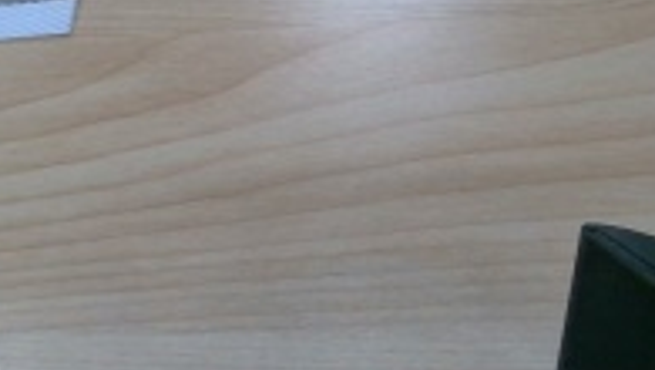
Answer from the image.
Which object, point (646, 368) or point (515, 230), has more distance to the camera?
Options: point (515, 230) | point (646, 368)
point (515, 230)
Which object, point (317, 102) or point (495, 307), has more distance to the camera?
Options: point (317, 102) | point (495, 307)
point (317, 102)
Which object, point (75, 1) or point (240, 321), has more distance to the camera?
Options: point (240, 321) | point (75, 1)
point (75, 1)
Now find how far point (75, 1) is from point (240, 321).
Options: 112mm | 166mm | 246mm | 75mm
112mm
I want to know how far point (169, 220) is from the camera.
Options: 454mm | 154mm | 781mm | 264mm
154mm
